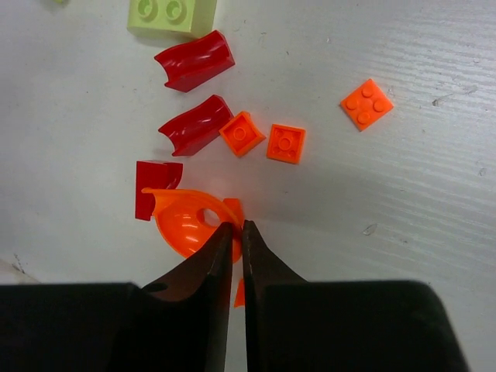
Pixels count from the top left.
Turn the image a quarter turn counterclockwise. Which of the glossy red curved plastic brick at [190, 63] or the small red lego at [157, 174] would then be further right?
The small red lego.
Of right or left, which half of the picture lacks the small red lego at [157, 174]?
Right.
